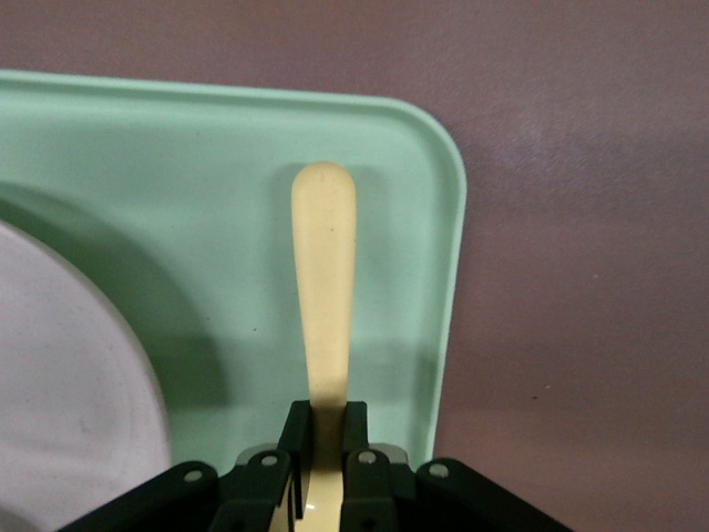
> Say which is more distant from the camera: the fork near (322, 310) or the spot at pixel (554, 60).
Probably the spot at pixel (554, 60).
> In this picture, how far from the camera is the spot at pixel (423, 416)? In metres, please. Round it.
The spot at pixel (423, 416) sits about 0.19 m away.
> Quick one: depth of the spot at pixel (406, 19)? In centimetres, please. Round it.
Somewhere near 16 cm.
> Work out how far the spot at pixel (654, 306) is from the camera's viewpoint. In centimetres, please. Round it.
19 cm from the camera.
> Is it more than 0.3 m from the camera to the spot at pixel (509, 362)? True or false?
False.
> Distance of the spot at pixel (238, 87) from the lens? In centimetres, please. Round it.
The spot at pixel (238, 87) sits about 16 cm away.
